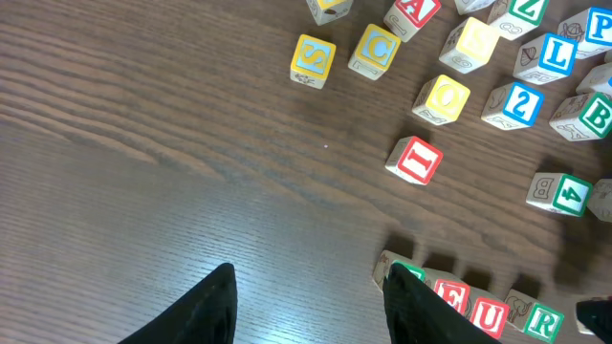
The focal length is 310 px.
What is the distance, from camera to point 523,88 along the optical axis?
25.6cm

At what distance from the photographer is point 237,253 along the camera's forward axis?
27.3 centimetres

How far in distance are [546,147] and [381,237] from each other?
0.589 feet

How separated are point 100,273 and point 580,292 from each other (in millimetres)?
445

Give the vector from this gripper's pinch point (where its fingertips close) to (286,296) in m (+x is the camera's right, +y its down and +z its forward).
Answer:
(-0.019, 0.078, 0.182)

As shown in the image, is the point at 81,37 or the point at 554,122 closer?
the point at 81,37

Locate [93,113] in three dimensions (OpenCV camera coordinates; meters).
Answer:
(-0.183, -0.050, 0.261)

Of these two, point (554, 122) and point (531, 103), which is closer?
point (531, 103)

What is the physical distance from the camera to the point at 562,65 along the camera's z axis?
0.846 ft

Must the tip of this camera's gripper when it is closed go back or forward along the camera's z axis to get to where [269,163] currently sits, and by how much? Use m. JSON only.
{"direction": "forward", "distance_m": 0.178}

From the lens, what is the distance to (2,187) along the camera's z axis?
0.847 ft

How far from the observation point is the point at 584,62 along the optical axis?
0.291 m

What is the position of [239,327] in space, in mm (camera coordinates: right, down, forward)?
(-61, 138, 275)

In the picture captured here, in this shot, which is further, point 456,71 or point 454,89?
point 456,71

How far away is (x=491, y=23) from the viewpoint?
0.273 metres

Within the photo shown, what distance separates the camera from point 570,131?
278mm

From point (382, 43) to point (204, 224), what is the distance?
21.2 centimetres

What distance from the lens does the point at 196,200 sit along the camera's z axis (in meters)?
0.270

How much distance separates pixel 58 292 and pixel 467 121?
15.40 inches

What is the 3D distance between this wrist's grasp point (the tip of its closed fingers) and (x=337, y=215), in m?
0.185

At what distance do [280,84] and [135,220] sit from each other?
0.172 m

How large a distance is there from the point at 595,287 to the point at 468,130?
20.0cm

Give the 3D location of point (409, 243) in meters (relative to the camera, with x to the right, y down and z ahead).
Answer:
(0.093, 0.065, 0.284)

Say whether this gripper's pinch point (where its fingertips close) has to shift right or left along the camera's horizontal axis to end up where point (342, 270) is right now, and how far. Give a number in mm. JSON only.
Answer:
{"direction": "right", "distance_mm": 32}

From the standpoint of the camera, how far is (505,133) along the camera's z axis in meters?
0.287
